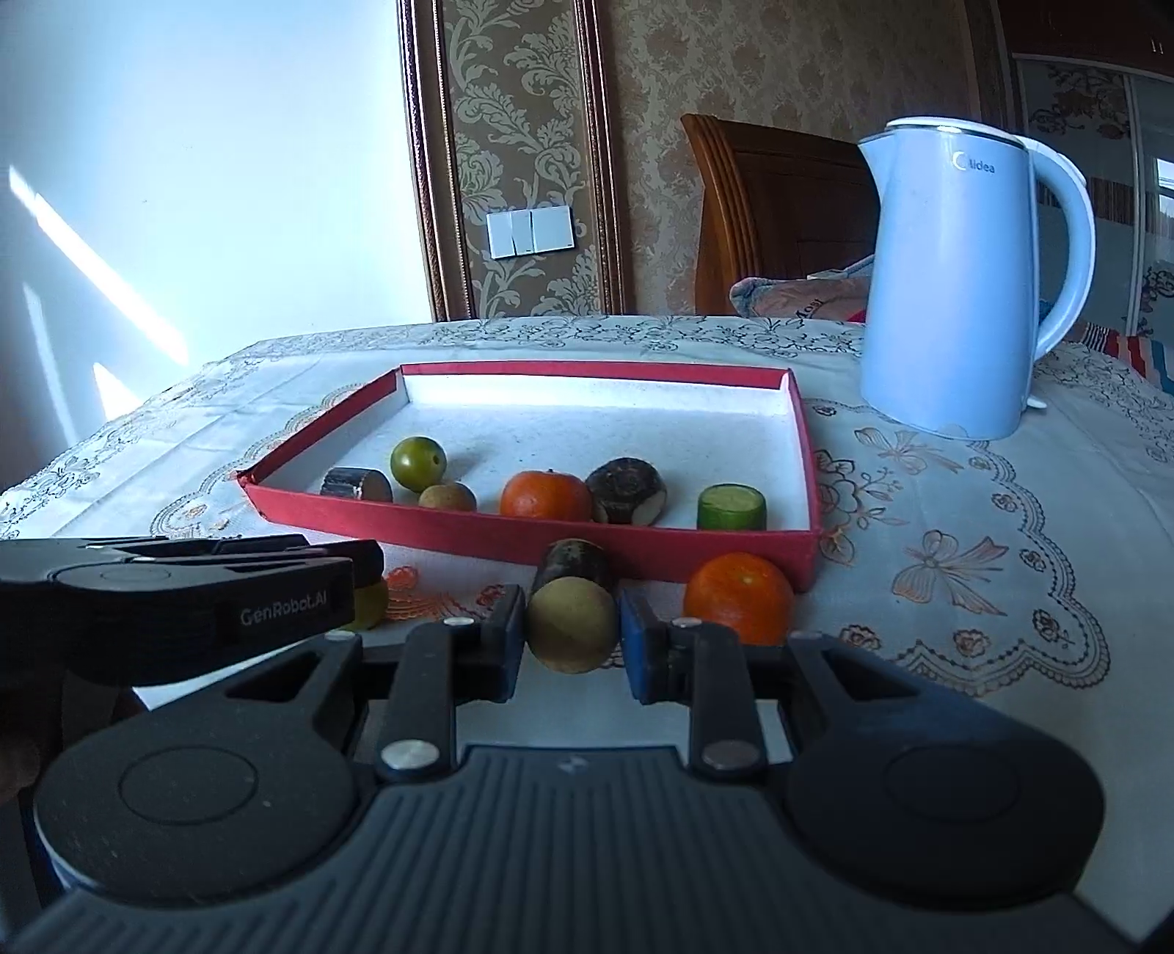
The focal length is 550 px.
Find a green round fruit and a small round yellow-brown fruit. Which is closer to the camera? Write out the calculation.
Green round fruit: at (417, 459), depth ≈ 31.3 cm
Small round yellow-brown fruit: at (442, 494), depth ≈ 27.0 cm
Depths: 27.0 < 31.3
Closer to the camera: small round yellow-brown fruit
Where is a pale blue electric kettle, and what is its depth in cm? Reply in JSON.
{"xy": [955, 336], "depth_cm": 30.9}
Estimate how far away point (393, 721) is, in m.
0.062
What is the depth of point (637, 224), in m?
1.152
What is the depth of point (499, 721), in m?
0.179
